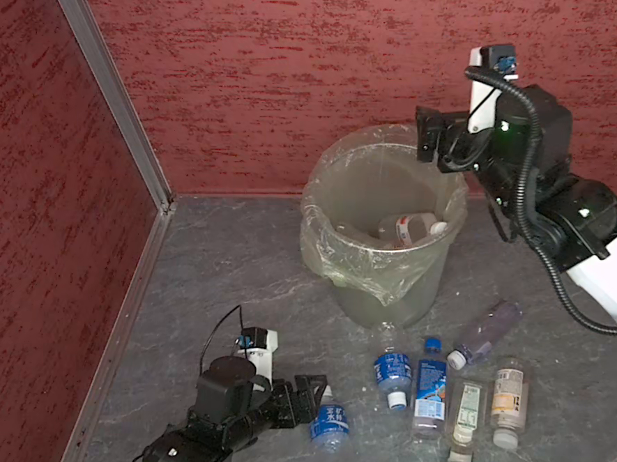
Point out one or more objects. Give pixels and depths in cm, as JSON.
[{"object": "clear purple tinted bottle", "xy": [505, 316], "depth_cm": 101.5}]
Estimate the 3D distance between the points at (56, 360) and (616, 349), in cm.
103.1
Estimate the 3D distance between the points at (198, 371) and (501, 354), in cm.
58.9
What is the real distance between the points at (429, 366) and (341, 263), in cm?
25.6
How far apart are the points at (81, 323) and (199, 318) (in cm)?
20.9
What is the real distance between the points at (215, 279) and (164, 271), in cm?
11.9
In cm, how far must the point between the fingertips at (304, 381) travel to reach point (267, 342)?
11.6
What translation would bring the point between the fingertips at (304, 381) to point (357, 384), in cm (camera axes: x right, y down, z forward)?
8.1, 3.7, 12.0
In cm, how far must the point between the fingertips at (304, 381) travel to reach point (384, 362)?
15.5
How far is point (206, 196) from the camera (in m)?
1.25
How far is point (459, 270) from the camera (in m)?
1.11
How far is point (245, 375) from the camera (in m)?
0.63
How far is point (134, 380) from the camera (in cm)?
93.7
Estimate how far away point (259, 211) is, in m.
1.22
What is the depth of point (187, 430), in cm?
61.6
